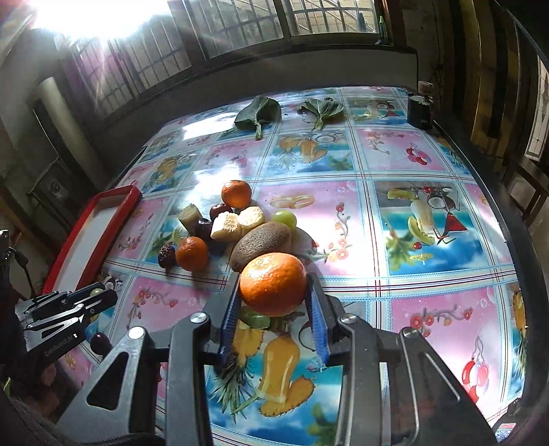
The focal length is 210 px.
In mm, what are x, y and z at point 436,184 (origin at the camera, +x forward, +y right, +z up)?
(207, 212, 53)

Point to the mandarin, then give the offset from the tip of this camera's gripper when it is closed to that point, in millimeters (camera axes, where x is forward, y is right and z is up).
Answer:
(273,284), offset (-30, -1, 9)

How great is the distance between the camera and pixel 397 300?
14.6 cm

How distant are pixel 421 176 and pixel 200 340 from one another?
0.292m

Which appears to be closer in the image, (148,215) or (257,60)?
(148,215)

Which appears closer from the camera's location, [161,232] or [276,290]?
[276,290]

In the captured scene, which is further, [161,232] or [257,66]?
[257,66]

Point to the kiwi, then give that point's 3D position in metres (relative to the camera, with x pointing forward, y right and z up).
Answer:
(261,244), at (0.171, -0.008, -0.015)

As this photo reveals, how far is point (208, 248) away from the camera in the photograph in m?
0.235

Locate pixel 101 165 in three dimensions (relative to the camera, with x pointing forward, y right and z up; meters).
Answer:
(1.477, -1.644, 0.585)

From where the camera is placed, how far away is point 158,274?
0.751 ft

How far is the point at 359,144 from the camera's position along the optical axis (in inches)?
11.64

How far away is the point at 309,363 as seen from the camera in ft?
0.445

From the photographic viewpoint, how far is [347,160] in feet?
0.906

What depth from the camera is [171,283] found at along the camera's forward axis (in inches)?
8.50

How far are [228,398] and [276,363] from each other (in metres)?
0.052

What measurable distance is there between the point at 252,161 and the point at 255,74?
1.060 m

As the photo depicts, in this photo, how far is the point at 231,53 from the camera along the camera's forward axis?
1.004 m

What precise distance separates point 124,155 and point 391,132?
2036 mm
